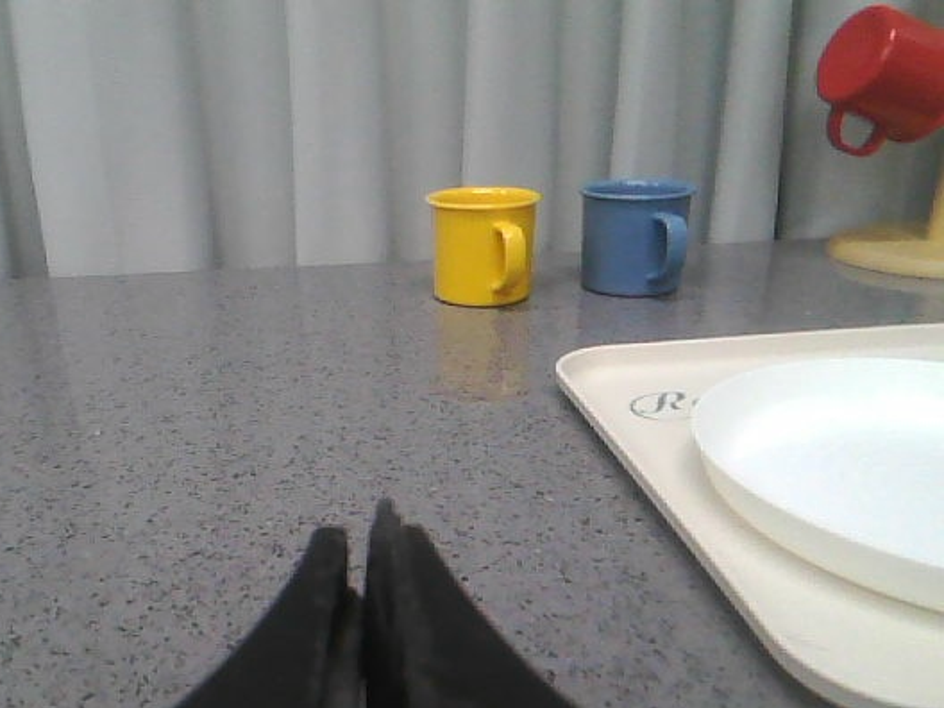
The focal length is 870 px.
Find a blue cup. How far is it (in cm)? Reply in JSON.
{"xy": [635, 238], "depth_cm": 58.5}
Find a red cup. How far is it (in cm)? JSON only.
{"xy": [876, 74], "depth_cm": 58.4}
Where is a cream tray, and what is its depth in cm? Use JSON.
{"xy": [614, 383], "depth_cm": 44.2}
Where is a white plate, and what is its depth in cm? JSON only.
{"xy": [846, 456], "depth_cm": 35.6}
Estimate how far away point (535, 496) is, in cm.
33.9
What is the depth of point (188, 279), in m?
0.696
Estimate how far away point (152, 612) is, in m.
0.277
